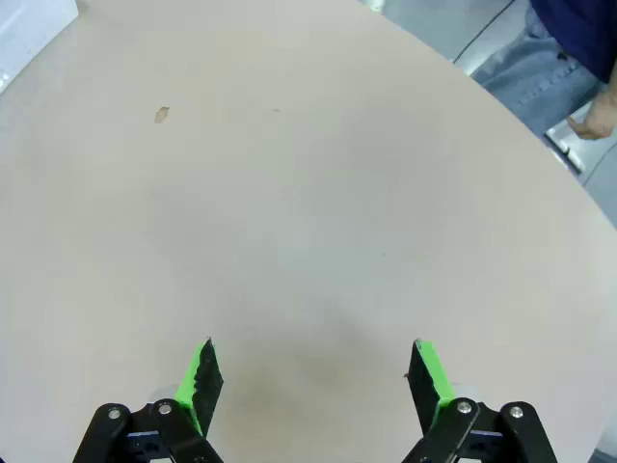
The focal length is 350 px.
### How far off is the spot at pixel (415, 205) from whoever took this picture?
I'd estimate 27.6 centimetres.

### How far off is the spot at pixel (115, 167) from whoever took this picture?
I'd estimate 24.7 centimetres.

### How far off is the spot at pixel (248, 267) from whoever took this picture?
I'd estimate 24.9 centimetres.

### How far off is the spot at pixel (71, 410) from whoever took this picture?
I'd estimate 20.8 centimetres.

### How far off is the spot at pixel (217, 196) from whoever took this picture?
I'd estimate 25.5 centimetres.

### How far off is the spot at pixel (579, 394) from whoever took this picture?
I'd estimate 26.9 centimetres.

